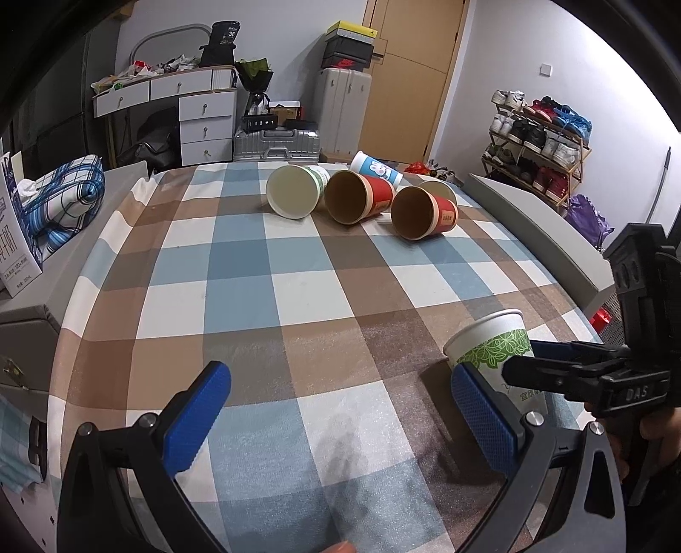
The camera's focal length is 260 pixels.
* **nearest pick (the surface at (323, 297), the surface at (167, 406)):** The surface at (167, 406).
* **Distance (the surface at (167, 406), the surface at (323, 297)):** 0.17 m.
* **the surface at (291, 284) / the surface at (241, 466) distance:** 0.16 m.
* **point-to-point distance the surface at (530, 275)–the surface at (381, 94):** 2.01 m.
